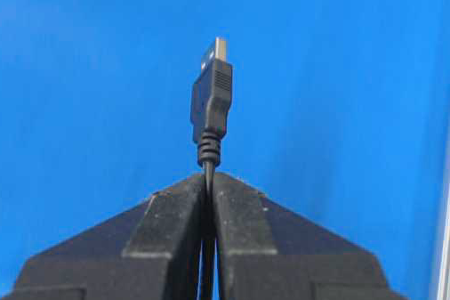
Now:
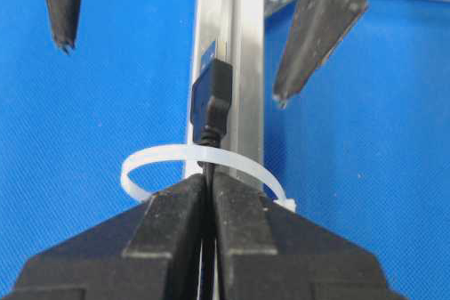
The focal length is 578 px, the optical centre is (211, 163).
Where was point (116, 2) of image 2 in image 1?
out of view
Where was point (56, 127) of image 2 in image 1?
[329, 69]
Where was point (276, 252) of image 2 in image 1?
on the gripper
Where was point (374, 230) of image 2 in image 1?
out of view
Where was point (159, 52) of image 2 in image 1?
[428, 16]
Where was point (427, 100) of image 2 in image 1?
out of view
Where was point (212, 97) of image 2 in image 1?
moved
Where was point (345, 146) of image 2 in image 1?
out of view
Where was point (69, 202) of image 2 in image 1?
[341, 140]
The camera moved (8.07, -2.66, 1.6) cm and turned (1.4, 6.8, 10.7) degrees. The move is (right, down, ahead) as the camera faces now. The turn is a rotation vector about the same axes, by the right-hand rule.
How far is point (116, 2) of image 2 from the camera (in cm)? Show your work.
Same point in image 1: out of view, so can't triangulate
Depth by eye: about 28.4 cm
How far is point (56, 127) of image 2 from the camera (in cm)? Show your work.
Same point in image 1: (329, 69)
Lens distortion: small
Corrected for the turn = (329, 69) rotated by (-1.4, -6.8, -10.7) degrees = (241, 71)
Disparity in x = 241 - 56 = 185 px
Pixels from centre = 241 - 211 = 30 px
Depth = (focal length * move right - pixels from centre * move ahead) / disparity = (578 * 8.07 - 30 * 1.6) / 185 = (4664.46 - 48) / 185 = 4616.46 / 185 = 25.0 cm
